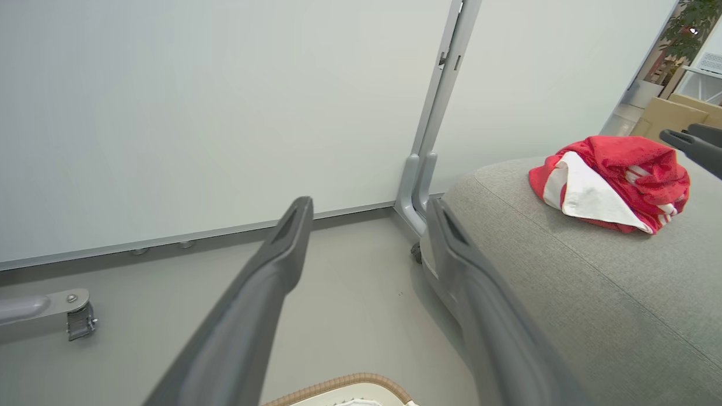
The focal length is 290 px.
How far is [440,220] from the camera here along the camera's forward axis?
103 mm

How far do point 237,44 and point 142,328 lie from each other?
0.58 meters

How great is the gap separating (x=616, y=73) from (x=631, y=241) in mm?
978

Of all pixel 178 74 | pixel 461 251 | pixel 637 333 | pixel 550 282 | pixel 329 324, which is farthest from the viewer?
pixel 329 324

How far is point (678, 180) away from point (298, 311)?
27.65 inches

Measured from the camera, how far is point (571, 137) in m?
1.12

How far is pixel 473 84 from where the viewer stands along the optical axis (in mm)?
780

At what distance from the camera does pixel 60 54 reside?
41.6 centimetres

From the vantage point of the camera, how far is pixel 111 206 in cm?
57.1

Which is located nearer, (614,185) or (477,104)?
(614,185)

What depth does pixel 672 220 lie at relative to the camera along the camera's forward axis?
43.4 cm

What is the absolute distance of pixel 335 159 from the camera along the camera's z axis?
2.403 ft

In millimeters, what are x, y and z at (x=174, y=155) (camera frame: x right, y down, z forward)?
(-377, -97, 570)

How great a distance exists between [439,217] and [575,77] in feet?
3.79

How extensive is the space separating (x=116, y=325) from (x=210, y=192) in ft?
1.06

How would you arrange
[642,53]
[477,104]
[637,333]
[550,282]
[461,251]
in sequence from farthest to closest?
[642,53], [477,104], [550,282], [637,333], [461,251]

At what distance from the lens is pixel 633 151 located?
404mm

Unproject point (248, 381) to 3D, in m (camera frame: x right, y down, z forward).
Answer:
(-0.024, 0.038, 0.058)

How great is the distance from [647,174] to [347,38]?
1.858ft

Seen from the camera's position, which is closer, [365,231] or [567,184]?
[567,184]

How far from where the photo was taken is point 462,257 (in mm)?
87

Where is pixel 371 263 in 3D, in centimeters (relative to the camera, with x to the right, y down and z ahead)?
(3.2, 16.8, 78.7)
